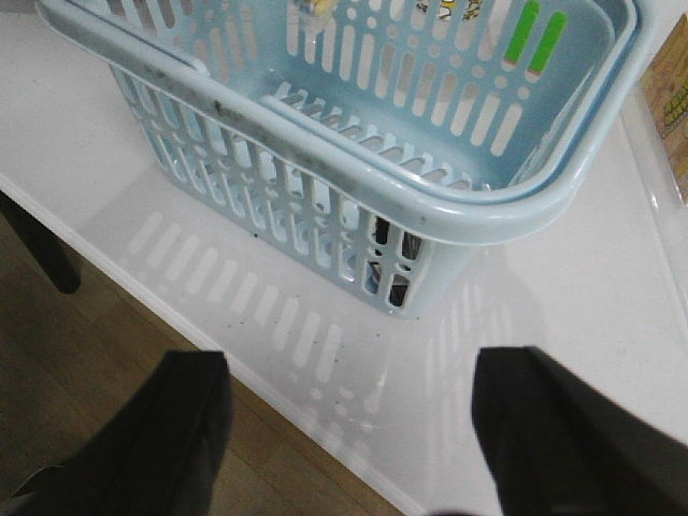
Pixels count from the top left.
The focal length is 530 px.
Distance of the surface at column 622, row 217 relative to the surface at column 329, row 245? Roughly is fine. Spell it out.
Answer: Twenty-six centimetres
Give me the direct distance from the surface at column 626, row 159 to the surface at column 315, row 296. Roughly is fine. Spell it out.
Answer: Thirty-two centimetres
how far between the surface at column 203, row 163 and the surface at column 248, row 369
Roughly is fine. Spell it out.
Answer: Fourteen centimetres
Between the surface at column 248, row 369 and the surface at column 444, row 201, which is at greater depth?
Answer: The surface at column 248, row 369
